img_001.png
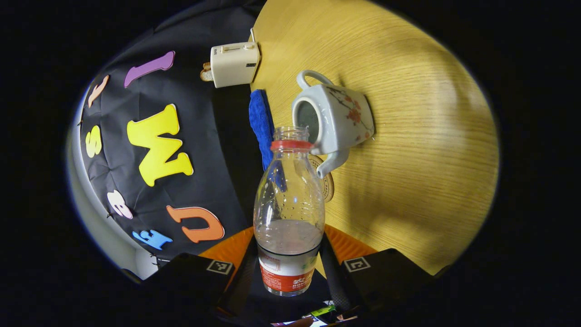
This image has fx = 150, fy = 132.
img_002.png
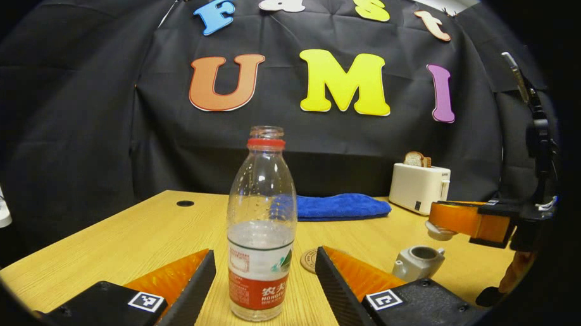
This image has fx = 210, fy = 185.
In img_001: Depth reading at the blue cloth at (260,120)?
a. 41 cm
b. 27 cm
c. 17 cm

a

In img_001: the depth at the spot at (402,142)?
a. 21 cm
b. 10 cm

b

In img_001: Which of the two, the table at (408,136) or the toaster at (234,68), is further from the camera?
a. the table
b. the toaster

b

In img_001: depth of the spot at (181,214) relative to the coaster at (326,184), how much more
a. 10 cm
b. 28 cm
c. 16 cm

b

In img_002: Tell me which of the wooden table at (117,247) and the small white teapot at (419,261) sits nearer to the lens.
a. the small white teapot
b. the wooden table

a

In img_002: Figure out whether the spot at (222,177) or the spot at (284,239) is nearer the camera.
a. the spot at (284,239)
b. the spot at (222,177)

a

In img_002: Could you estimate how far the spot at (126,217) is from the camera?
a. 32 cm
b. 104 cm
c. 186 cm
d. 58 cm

a

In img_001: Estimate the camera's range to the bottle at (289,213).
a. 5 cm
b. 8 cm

b

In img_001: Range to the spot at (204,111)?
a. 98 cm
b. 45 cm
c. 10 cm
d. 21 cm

b

